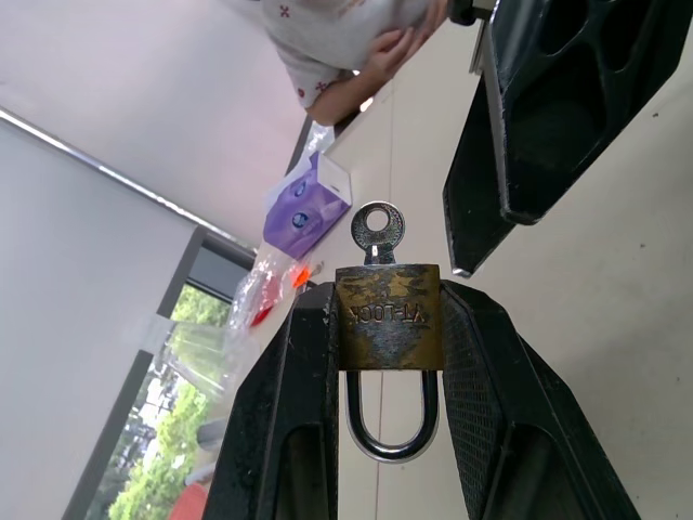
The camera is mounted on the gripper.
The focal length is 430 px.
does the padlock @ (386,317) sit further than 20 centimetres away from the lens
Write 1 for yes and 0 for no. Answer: 0
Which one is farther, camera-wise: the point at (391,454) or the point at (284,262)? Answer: point at (284,262)
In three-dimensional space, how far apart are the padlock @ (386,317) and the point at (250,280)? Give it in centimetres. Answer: 67.6
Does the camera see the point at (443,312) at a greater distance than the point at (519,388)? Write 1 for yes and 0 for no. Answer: 1
